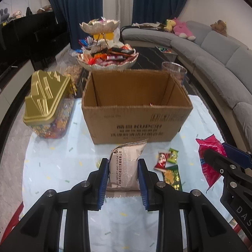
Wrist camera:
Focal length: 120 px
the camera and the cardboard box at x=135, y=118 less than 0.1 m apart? no
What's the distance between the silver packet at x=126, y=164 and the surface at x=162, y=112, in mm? 157 mm
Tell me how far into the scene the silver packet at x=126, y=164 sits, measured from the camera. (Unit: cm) 10.5 cm
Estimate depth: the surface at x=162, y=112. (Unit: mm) 230 mm
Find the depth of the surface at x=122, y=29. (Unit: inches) 63.7 in
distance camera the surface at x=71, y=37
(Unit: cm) 174.3 cm
